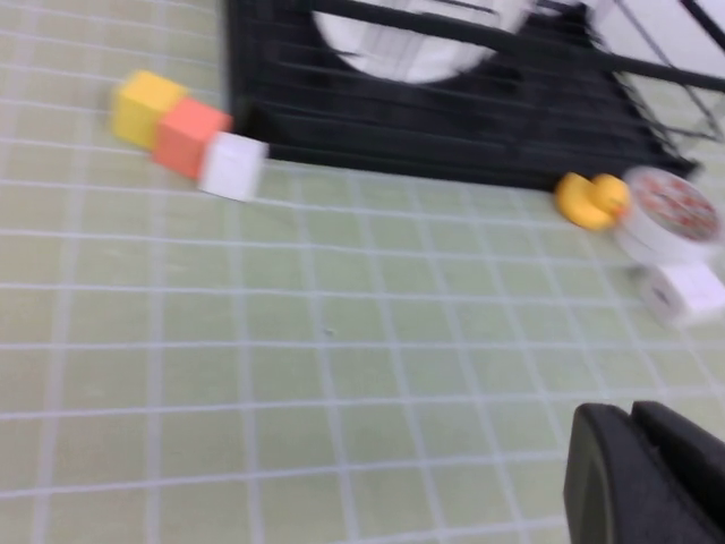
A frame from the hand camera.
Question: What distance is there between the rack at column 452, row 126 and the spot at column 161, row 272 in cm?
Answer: Close to 30 cm.

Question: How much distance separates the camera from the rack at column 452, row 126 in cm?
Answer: That's 59 cm.

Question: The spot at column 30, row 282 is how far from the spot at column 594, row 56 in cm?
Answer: Best guess: 41 cm.

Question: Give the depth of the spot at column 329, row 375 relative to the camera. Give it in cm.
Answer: It's 40 cm away.

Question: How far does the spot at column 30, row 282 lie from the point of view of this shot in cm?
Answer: That's 39 cm.

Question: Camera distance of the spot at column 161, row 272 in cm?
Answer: 42 cm, roughly.

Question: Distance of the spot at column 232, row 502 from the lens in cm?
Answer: Its depth is about 34 cm.

